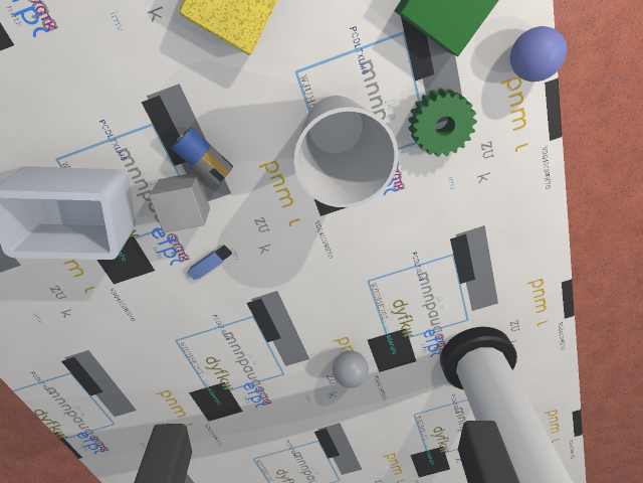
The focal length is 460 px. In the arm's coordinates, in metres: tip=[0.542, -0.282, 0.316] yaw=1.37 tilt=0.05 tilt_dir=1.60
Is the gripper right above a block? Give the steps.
Block: at (180, 202)
Spot straight below the gripper: (301, 150)
Error right in the picture ~ -0.108 m
Error up in the picture ~ -0.056 m
Picture right, in the arm's axes = (cos(yaw), sin(yaw)) = (cos(1.37), sin(1.37)) = (0.199, 0.980)
Picture up, in the arm's axes = (-sin(yaw), cos(yaw)) = (-0.980, 0.199)
Move = error right * picture right + error up * picture up = -0.108 * (0.199, 0.980) + (-0.056) * (-0.980, 0.199) = (0.033, -0.117) m
New position = tip + move = (0.542, -0.282) + (0.033, -0.117) = (0.575, -0.399) m
Distance to move = sqrt(0.033**2 + (-0.117)**2) = 0.122 m
Lined up (within 0.02 m)? 0.122 >= 0.02, so no
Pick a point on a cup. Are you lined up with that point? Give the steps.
Cup: at (345, 153)
Spot straight below the gripper: (301, 150)
Error right in the picture ~ 0.041 m
Error up in the picture ~ -0.023 m
Picture right, in the arm's axes = (cos(yaw), sin(yaw)) = (cos(1.37), sin(1.37)) = (0.199, 0.980)
Picture up, in the arm's axes = (-sin(yaw), cos(yaw)) = (-0.980, 0.199)
Move = error right * picture right + error up * picture up = 0.041 * (0.199, 0.980) + (-0.023) * (-0.980, 0.199) = (0.031, 0.036) m
New position = tip + move = (0.542, -0.282) + (0.031, 0.036) = (0.573, -0.246) m
Distance to move = sqrt(0.031**2 + 0.036**2) = 0.048 m
Lined up (within 0.02 m)? 0.048 >= 0.02, so no
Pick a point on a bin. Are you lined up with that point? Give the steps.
Bin: at (62, 217)
Spot straight below the gripper: (301, 150)
Error right in the picture ~ -0.232 m
Error up in the picture ~ -0.085 m
Picture right, in the arm's axes = (cos(yaw), sin(yaw)) = (cos(1.37), sin(1.37)) = (0.199, 0.980)
Picture up, in the arm's axes = (-sin(yaw), cos(yaw)) = (-0.980, 0.199)
Move = error right * picture right + error up * picture up = -0.232 * (0.199, 0.980) + (-0.085) * (-0.980, 0.199) = (0.037, -0.244) m
New position = tip + move = (0.542, -0.282) + (0.037, -0.244) = (0.579, -0.526) m
Distance to move = sqrt(0.037**2 + (-0.244)**2) = 0.247 m
Lined up (within 0.02 m)? 0.247 >= 0.02, so no
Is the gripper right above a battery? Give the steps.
Battery: at (202, 156)
Spot straight below the gripper: (301, 150)
Error right in the picture ~ -0.086 m
Error up in the picture ~ -0.018 m
Picture right, in the arm's axes = (cos(yaw), sin(yaw)) = (cos(1.37), sin(1.37)) = (0.199, 0.980)
Picture up, in the arm's axes = (-sin(yaw), cos(yaw)) = (-0.980, 0.199)
Move = error right * picture right + error up * picture up = -0.086 * (0.199, 0.980) + (-0.018) * (-0.980, 0.199) = (0.001, -0.088) m
New position = tip + move = (0.542, -0.282) + (0.001, -0.088) = (0.543, -0.370) m
Distance to move = sqrt(0.001**2 + (-0.088)**2) = 0.088 m
Lined up (within 0.02 m)? 0.088 >= 0.02, so no
